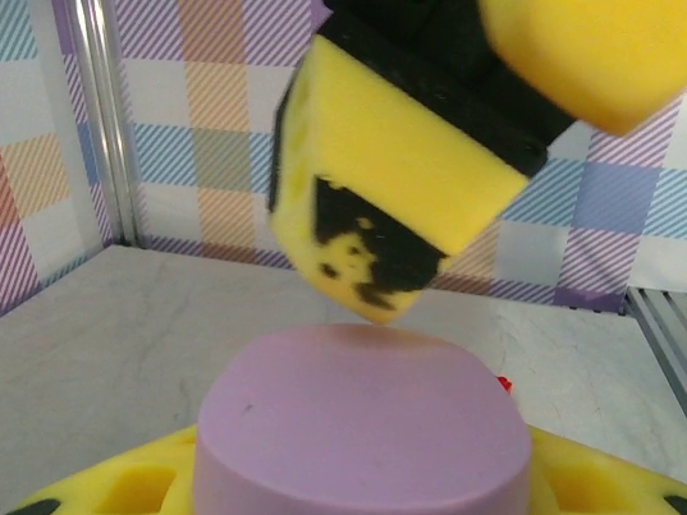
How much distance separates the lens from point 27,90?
0.598 meters

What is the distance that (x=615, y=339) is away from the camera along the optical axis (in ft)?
1.821

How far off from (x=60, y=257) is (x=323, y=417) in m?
0.723

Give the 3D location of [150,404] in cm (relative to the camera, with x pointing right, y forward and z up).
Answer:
(-17.1, 44.7, -13.0)

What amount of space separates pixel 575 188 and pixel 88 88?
0.656m

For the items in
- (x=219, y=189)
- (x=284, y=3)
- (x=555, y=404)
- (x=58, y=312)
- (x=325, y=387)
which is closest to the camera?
(x=325, y=387)

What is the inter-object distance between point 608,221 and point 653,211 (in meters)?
0.053

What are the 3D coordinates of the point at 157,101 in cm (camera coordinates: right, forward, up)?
(-25.9, 70.4, 21.8)

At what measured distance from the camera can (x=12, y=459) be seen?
38.9 cm

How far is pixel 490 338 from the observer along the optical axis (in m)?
0.552

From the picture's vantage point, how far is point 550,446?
0.232 feet

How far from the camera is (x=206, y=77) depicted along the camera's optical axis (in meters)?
0.674

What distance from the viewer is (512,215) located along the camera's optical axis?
0.658m

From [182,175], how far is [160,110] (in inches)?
3.77

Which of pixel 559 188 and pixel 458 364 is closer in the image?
pixel 458 364

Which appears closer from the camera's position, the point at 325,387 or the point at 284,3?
the point at 325,387

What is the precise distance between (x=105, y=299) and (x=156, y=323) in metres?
0.090

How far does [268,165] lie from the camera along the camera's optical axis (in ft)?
2.332

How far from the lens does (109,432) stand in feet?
1.366

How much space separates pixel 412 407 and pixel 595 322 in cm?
59.6

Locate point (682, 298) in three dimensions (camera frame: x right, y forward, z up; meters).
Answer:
(0.440, 0.636, -0.053)

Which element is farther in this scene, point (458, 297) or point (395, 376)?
point (458, 297)

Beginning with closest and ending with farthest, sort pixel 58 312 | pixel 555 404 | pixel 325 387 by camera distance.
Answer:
1. pixel 325 387
2. pixel 555 404
3. pixel 58 312
